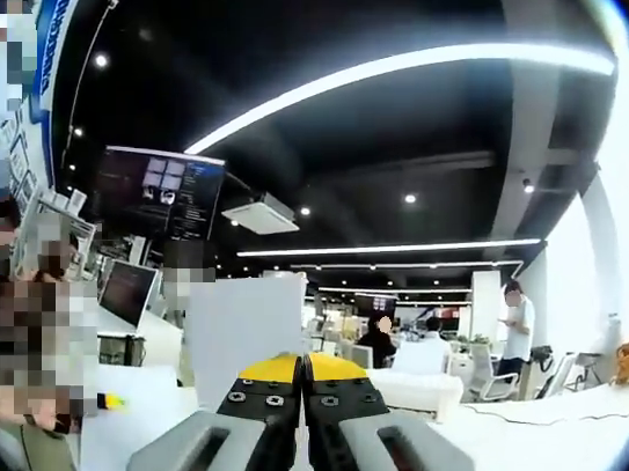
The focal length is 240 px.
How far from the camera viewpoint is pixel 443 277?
5218 millimetres

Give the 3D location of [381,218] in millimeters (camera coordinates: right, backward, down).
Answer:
(1059, -3756, -277)

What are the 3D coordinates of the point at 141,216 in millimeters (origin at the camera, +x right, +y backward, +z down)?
(-661, -770, -78)

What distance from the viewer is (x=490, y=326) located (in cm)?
397.8

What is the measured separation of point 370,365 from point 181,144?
346.8 cm

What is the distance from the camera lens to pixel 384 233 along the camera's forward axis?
418.2 cm

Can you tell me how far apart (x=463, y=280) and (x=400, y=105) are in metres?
4.619

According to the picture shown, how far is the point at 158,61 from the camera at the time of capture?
157.0 centimetres

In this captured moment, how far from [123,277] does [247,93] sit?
2077mm

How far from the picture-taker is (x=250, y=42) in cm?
157.0

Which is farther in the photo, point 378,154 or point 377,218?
point 377,218

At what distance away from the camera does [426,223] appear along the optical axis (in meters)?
3.617

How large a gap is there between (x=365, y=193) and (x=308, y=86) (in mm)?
1976

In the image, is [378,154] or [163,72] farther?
[378,154]

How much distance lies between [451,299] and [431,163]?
3.734 metres

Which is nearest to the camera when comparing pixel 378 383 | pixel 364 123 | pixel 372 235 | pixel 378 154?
pixel 378 383

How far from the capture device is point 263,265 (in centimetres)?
530.2

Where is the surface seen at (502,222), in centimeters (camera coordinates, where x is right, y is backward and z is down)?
(294.5, -300.0, -22.7)

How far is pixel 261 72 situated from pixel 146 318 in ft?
8.598

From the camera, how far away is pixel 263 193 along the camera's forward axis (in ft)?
10.810

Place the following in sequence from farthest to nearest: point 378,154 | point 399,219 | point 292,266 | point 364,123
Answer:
point 292,266 > point 399,219 > point 378,154 > point 364,123

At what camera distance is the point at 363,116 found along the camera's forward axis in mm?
2150
